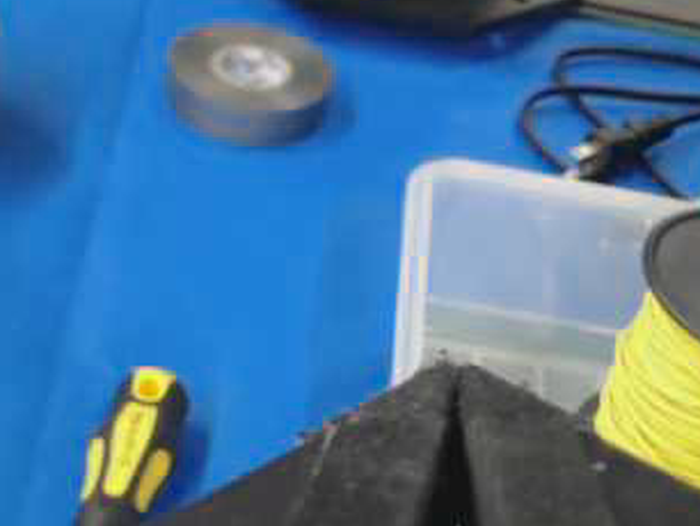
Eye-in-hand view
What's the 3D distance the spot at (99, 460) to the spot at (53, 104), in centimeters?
Around 23.1 centimeters, point to point.

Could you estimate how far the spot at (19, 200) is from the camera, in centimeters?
About 59.1 centimeters from the camera.

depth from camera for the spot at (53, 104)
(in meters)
About 0.647 meters.

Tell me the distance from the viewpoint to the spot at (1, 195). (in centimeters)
The depth is 59.2 centimeters.

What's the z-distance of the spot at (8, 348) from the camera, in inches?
Roughly 20.6 inches.

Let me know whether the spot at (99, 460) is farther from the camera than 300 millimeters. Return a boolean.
true

